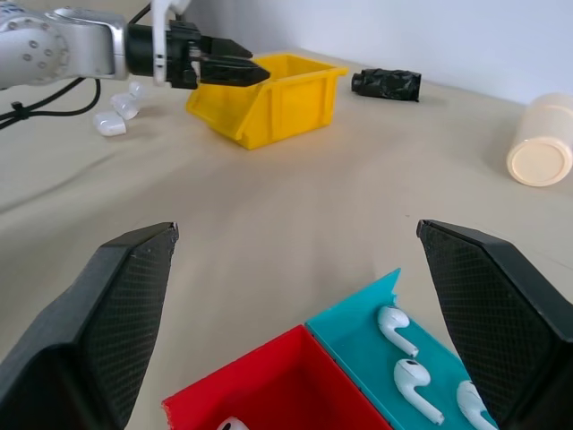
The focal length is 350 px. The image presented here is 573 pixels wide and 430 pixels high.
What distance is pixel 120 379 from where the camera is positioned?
0.065 m

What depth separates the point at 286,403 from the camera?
0.170 meters

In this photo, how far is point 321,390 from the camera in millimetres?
170

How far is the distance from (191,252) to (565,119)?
0.412 meters

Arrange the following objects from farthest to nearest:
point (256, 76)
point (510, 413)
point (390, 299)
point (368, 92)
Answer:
point (368, 92), point (256, 76), point (390, 299), point (510, 413)

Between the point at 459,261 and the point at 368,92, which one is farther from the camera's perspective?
the point at 368,92

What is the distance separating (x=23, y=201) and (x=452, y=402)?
36.9cm

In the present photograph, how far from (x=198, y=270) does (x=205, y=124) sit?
0.292 meters

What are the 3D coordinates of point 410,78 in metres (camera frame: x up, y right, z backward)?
(0.232, 0.225, -0.602)

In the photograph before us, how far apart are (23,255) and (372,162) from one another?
0.342 m

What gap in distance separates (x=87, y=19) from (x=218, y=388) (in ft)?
1.026

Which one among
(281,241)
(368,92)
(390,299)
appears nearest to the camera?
(390,299)

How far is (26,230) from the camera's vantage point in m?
0.284

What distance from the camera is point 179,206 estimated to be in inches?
12.56

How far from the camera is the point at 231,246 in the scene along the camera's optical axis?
0.272 m

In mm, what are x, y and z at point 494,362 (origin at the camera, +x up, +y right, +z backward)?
(-29, 42, -68)

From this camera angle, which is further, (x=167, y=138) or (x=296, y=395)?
(x=167, y=138)

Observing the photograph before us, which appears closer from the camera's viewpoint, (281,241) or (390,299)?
(390,299)

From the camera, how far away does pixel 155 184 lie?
349mm

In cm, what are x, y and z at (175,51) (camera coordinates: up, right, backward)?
(14.7, -9.5, -32.0)

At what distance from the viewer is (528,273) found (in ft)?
0.217

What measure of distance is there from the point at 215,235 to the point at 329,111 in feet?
0.910

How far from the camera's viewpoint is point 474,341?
7.4cm
